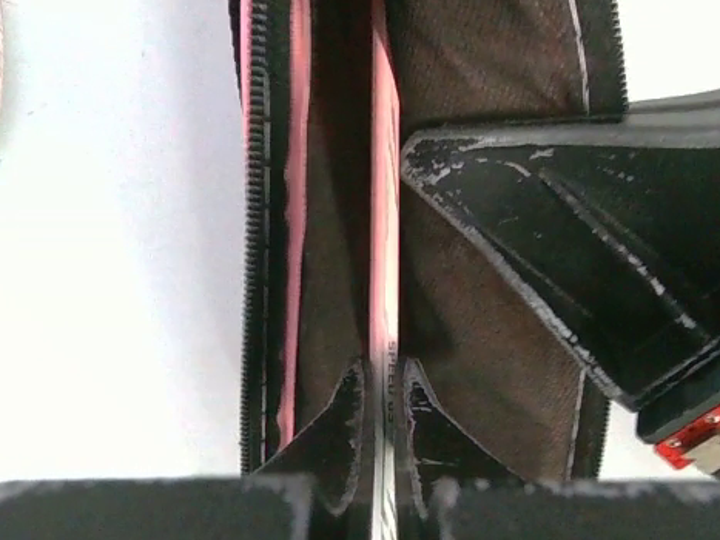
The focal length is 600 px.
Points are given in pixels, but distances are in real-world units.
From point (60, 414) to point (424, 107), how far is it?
0.828 feet

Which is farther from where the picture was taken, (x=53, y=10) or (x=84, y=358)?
(x=84, y=358)

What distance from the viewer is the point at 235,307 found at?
0.302 metres

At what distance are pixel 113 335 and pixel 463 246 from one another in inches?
8.21

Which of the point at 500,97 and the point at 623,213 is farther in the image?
the point at 500,97

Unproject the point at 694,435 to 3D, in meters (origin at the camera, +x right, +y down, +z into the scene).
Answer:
(0.070, 0.035, 0.121)

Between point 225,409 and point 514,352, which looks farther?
point 225,409

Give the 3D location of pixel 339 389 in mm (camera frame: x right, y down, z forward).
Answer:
(-4, 24, 121)

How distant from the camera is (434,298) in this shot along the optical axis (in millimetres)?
172

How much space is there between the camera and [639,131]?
0.121 meters

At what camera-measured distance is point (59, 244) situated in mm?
293

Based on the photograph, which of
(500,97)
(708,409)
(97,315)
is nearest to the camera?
(708,409)

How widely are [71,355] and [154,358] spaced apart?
4.0 cm

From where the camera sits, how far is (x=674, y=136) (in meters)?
0.116

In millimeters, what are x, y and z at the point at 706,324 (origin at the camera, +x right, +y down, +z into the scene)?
(73, 12, 123)

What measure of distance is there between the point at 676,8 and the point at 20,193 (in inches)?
12.20

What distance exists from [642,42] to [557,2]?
15.9cm

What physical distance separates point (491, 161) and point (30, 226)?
239mm

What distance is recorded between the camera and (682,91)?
0.896 ft

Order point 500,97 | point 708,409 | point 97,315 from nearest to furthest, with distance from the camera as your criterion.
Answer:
1. point 708,409
2. point 500,97
3. point 97,315

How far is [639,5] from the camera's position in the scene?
0.263 meters

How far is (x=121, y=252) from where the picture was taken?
11.62 inches

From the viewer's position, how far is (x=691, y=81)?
0.893 feet
